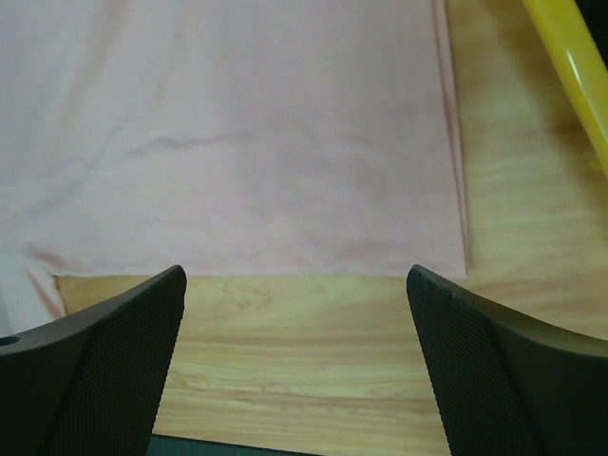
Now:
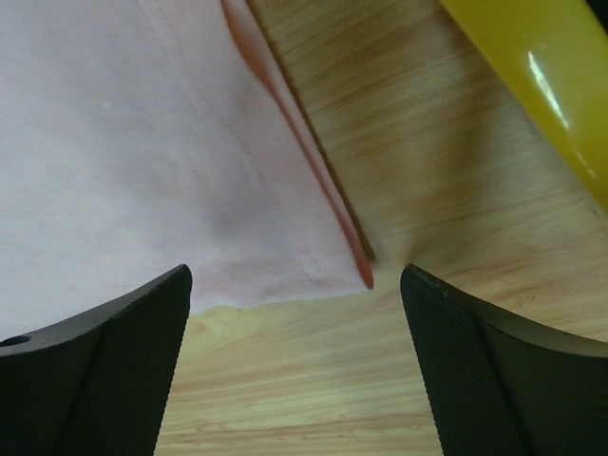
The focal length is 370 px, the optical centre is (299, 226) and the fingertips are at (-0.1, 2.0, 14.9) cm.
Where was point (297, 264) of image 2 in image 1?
[421, 251]
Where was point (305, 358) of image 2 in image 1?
[391, 331]
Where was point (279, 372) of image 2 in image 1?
[363, 341]
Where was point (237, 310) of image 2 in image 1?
[359, 277]
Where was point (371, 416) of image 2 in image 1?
[420, 398]
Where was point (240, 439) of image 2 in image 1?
[294, 404]
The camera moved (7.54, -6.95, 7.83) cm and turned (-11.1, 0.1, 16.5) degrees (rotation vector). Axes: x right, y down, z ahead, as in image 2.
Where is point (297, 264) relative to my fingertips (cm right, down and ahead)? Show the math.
Same point in image 1: (421, 251)
Lens distortion: small
Corrected for the turn = (421, 251) rotated by (11.1, -0.1, -16.5) degrees = (414, 144)
Shift in y = 144 − 264 = -120 px
Pixels from centre = 144 − 226 = -82 px
Depth = (focal length × move down − pixels from centre × move ahead) ÷ shift = (370 × (-6.95) − (-82) × 7.83) ÷ (-120) = (-2571.5 − (-642.06)) ÷ (-120) = -1929.44 ÷ (-120) = 16.1 cm
Right of the camera = (x − centre x) × depth ÷ focal length = (297 − 299) × 16.1 ÷ 370 = -0.1 cm
Down from the camera = (y − centre y) × depth ÷ focal length = (264 − 226) × 16.1 ÷ 370 = 1.7 cm
From the fingertips = (right, down, depth) − fingertips = (-0.1, 1.7, 16.1) − (-0.1, 2.0, 14.9) = (0.0, -0.3, 1.2) cm
If I closed now, would that point be between the fingertips? maybe
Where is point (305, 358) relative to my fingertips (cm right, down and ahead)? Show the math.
Same point in image 1: (391, 331)
Lens distortion: small
Corrected for the turn = (391, 331) rotated by (11.1, -0.1, -16.5) degrees = (403, 229)
Shift in y = 229 − 358 = -129 px
Pixels from centre = 229 − 226 = 3 px
Depth = (focal length × move down − pixels from centre × move ahead) ÷ shift = (370 × (-6.95) − 3 × 7.83) ÷ (-129) = (-2571.5 − 23.49) ÷ (-129) = -2594.99 ÷ (-129) = 20.1 cm
Right of the camera = (x − centre x) × depth ÷ focal length = (305 − 299) × 20.1 ÷ 370 = 0.3 cm
Down from the camera = (y − centre y) × depth ÷ focal length = (358 − 226) × 20.1 ÷ 370 = 7.2 cm
From the fingertips = (right, down, depth) − fingertips = (0.3, 7.2, 20.1) − (-0.1, 2.0, 14.9) = (0.4, 5.2, 5.2) cm
If I closed now, would that point be between the fingertips? no
